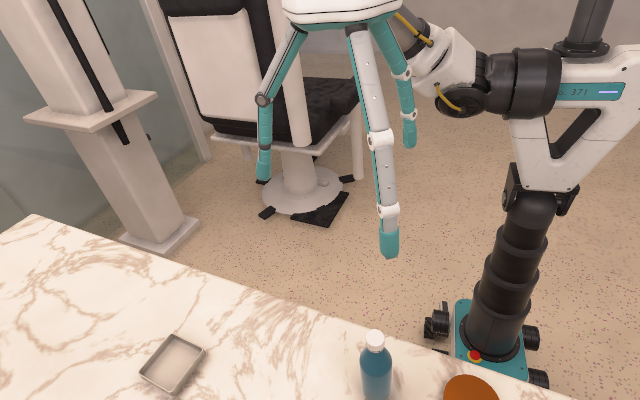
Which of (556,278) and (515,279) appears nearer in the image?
(515,279)

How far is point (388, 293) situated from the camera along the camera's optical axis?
189.3cm

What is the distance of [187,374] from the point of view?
70.7cm

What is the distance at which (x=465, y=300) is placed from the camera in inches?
53.46

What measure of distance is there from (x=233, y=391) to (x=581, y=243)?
2.15m

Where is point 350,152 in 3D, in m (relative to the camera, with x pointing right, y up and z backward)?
(0.271, 0.422, -3.087)

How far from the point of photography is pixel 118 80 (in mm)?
1843

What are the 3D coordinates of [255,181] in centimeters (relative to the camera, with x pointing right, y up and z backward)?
(-53.0, 15.2, -285.4)

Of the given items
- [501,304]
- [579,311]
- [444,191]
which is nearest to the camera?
[501,304]

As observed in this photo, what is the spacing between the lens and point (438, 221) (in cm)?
228.3

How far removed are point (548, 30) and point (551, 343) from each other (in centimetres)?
406.1

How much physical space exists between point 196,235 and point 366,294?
50.31 inches

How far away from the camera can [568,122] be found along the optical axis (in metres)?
3.07

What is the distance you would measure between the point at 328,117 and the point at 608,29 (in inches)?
157.12

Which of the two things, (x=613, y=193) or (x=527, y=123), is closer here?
(x=527, y=123)

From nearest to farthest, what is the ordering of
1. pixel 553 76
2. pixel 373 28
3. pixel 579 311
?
pixel 373 28 < pixel 553 76 < pixel 579 311

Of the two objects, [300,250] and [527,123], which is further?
[300,250]

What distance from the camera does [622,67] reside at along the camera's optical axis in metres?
0.59

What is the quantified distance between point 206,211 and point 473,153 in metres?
2.19

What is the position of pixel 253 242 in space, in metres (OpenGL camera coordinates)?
(-0.445, -0.285, -2.326)

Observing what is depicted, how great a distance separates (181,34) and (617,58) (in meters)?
1.63

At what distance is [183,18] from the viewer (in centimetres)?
156.4

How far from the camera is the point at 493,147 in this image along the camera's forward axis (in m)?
2.89
